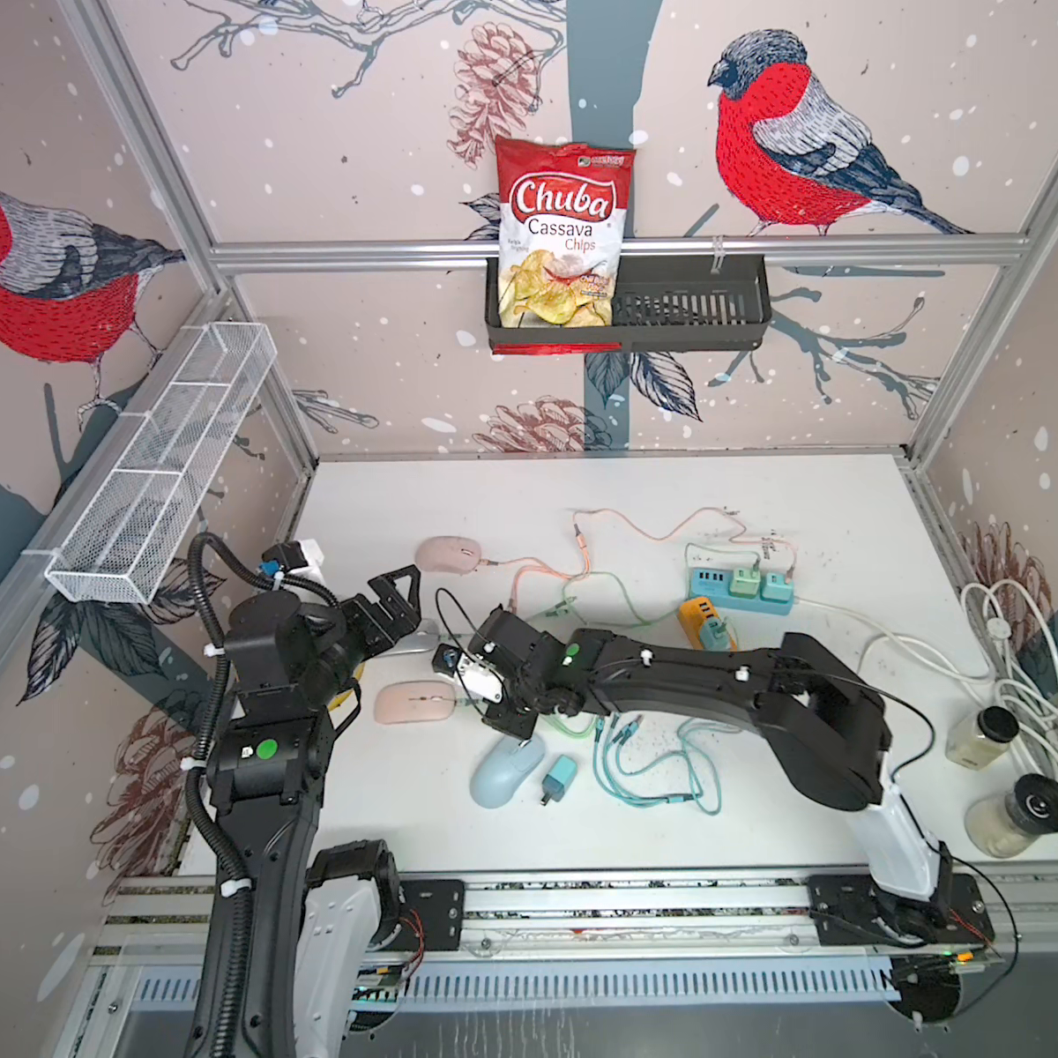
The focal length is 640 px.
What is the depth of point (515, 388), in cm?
117.6
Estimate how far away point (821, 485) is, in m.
1.211
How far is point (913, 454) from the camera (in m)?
1.256
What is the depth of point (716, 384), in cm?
117.6
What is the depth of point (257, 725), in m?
0.543
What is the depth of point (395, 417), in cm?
121.5
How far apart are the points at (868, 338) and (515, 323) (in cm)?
61.4
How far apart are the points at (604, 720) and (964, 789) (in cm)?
48.0
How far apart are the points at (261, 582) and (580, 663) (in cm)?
31.7
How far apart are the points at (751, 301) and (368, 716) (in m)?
0.820
